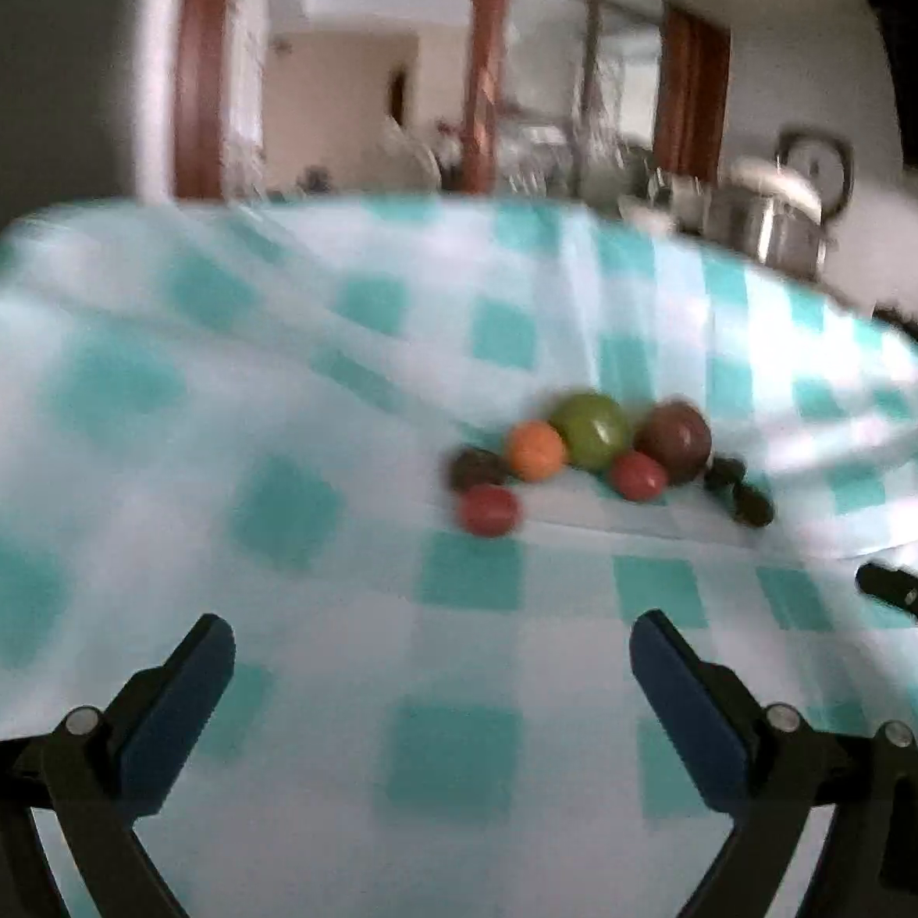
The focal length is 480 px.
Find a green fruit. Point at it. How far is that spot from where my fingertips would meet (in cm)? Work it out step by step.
Where the fingertips would meet: at (428, 604), depth ~ 13.1 cm
Green fruit: at (585, 429), depth ~ 31.5 cm
Forward = object depth - fingertip depth = 31.5 - 13.1 = 18.4 cm
Right of the fingertips ~ 10.7 cm
Down from the fingertips ~ -6.8 cm
Total distance = sqrt(forward**2 + right**2 + down**2) = sqrt(18.4**2 + 10.7**2 + (-6.8)**2) = 22.3 cm
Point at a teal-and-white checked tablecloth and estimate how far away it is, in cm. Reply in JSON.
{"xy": [311, 407], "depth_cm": 29.4}
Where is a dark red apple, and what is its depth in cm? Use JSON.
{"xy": [674, 438], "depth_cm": 30.5}
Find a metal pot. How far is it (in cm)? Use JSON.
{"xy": [767, 211], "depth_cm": 70.6}
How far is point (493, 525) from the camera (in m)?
0.269
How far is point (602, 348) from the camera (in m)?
0.360
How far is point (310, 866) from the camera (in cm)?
13.6
